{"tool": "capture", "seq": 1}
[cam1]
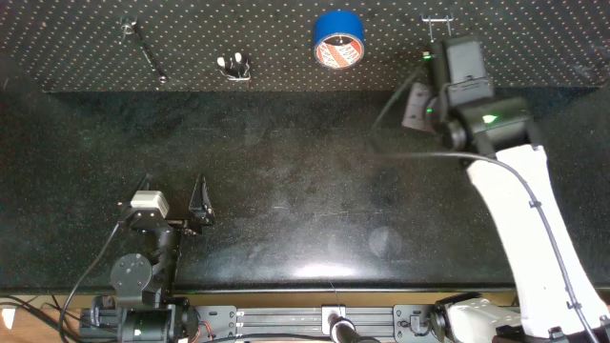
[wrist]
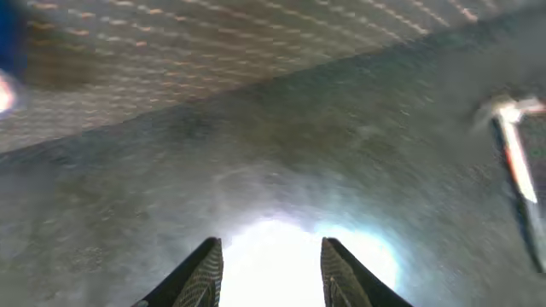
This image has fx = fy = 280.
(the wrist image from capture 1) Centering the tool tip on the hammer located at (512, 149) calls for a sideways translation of 24.1 cm to the right.
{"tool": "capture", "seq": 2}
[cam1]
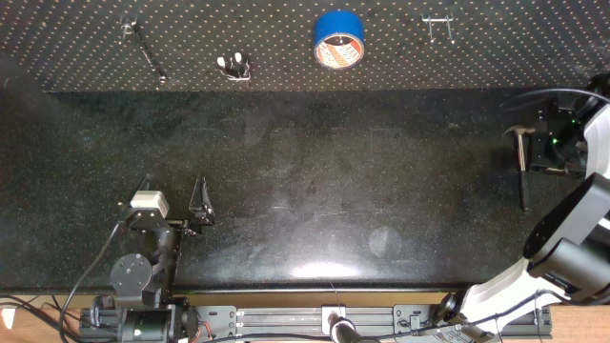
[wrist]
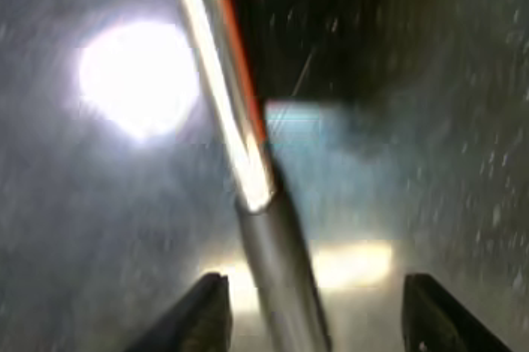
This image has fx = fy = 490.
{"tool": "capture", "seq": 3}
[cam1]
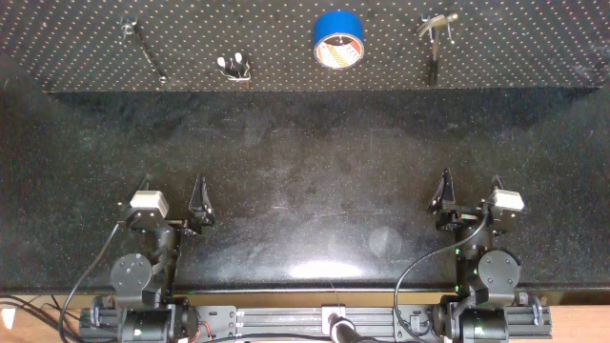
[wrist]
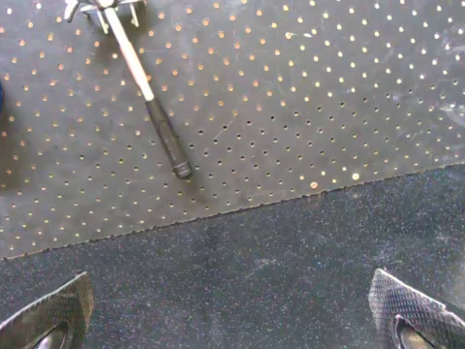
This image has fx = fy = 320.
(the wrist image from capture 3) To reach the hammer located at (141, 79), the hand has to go left.
